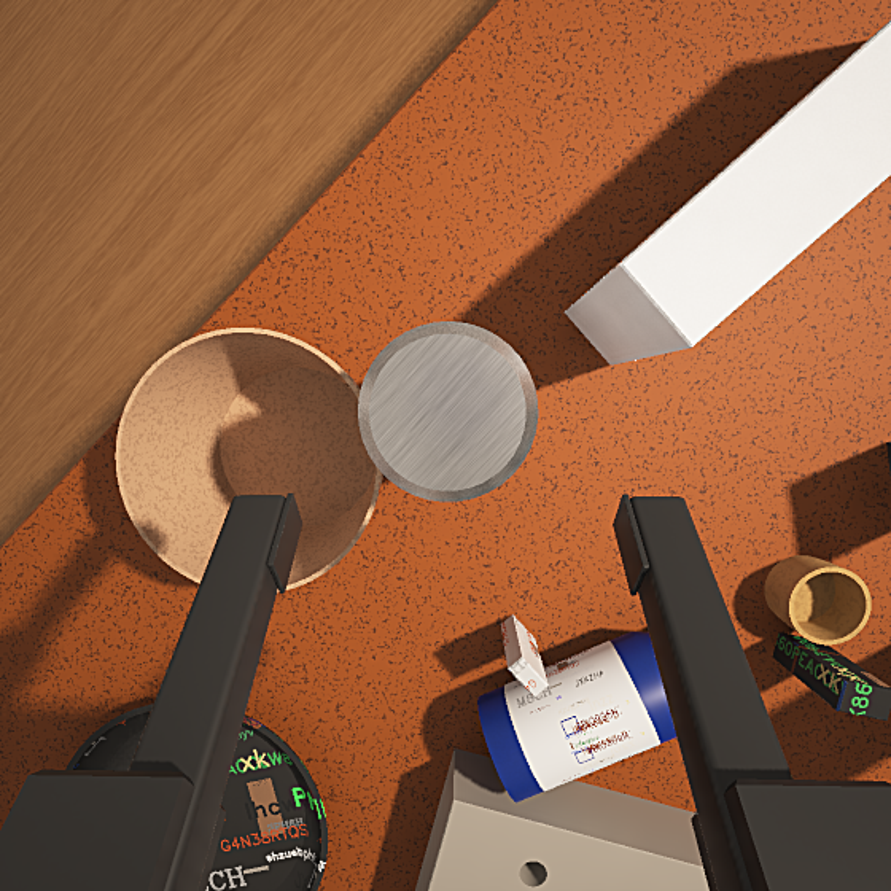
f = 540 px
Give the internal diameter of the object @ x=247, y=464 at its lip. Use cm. roughly 10.5 cm
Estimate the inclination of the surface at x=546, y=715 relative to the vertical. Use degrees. roughly 47°
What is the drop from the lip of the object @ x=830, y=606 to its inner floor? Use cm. roughly 2.1 cm
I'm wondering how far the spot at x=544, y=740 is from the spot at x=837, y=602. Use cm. roughly 17.2 cm
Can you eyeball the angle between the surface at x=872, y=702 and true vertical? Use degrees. roughly 90°
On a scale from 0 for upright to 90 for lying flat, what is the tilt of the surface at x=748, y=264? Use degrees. roughly 90°
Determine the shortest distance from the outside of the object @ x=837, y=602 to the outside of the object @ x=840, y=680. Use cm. roughly 0.5 cm
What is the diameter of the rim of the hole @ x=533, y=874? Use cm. roughly 1.4 cm
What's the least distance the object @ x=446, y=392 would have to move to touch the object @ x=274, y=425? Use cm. roughly 0.5 cm
